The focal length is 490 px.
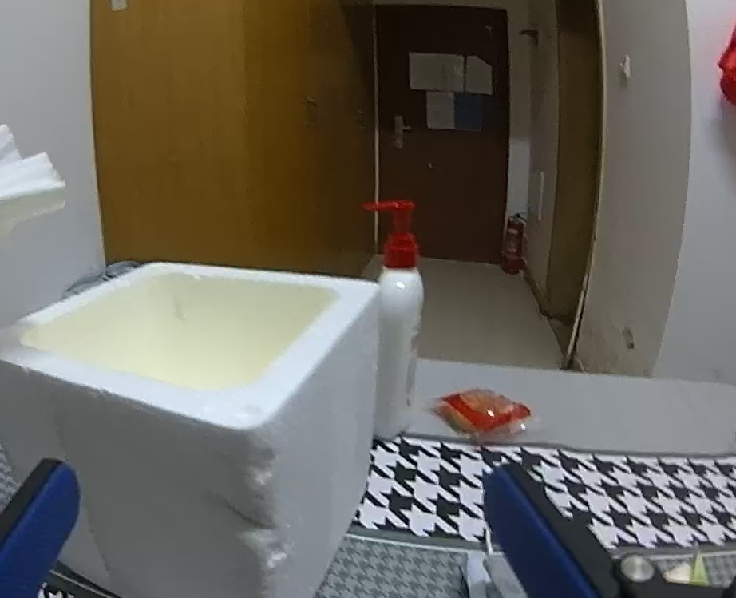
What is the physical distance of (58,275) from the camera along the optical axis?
1.345 m

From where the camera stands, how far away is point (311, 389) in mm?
193

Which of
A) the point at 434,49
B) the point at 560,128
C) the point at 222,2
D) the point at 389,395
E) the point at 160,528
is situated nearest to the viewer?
the point at 160,528

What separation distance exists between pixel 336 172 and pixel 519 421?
227.9 centimetres

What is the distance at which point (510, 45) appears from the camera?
3.333 m

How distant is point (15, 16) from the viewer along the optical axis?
974 mm

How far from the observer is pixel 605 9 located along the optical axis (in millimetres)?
1580

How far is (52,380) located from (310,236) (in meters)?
2.014

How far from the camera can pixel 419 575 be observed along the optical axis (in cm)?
27.7

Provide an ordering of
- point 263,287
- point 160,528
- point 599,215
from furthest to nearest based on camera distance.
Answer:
point 599,215, point 263,287, point 160,528

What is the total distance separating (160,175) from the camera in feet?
4.796

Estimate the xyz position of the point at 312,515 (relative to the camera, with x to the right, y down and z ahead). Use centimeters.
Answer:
(-2.4, 10.4, 21.9)

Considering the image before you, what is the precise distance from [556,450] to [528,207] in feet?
11.335

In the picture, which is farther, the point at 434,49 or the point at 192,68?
the point at 434,49

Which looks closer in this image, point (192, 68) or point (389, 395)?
point (389, 395)

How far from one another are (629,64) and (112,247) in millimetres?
2004

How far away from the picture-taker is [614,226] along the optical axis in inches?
68.11

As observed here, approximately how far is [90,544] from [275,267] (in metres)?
1.560

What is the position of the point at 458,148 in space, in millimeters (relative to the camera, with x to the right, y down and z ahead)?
(737, -1174, 3682)

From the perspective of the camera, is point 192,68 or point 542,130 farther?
point 542,130

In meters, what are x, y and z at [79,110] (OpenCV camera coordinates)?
(-0.934, -0.654, 1.344)

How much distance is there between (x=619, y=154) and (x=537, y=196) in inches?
62.82

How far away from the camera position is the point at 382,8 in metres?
3.401
